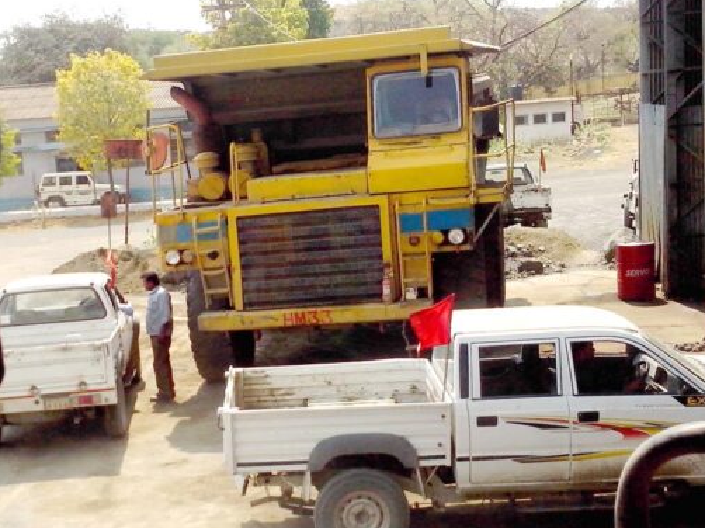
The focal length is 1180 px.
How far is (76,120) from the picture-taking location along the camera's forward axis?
132ft

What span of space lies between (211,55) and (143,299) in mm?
10076

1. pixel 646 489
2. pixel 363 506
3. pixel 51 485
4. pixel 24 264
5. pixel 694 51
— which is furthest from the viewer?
pixel 24 264

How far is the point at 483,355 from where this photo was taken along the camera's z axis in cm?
834

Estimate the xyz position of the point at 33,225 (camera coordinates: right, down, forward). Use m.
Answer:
(-10.31, -1.27, 37.27)

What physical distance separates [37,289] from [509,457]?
6153mm

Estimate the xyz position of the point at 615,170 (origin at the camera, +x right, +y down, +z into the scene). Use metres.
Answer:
(8.57, -3.03, 40.04)

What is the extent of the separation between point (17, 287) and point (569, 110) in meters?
39.1

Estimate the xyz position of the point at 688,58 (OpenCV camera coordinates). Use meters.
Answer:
(4.76, -2.92, 17.63)

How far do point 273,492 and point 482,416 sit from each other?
2.35m

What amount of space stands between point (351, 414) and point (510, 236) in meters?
16.9

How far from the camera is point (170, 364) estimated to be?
1372 cm

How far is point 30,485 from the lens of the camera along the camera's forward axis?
10.3 meters

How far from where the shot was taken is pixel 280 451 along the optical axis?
26.7 ft

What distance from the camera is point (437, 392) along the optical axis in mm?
8977

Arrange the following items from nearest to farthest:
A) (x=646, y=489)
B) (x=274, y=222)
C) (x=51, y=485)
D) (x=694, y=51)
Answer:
(x=646, y=489) < (x=51, y=485) < (x=274, y=222) < (x=694, y=51)

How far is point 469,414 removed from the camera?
819cm

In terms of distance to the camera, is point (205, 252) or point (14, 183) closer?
point (205, 252)

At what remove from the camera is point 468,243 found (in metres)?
11.9

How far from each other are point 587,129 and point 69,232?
2253 cm

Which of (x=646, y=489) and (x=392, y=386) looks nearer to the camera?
(x=646, y=489)

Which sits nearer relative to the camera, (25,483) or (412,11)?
(25,483)

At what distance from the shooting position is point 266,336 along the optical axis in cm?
1534
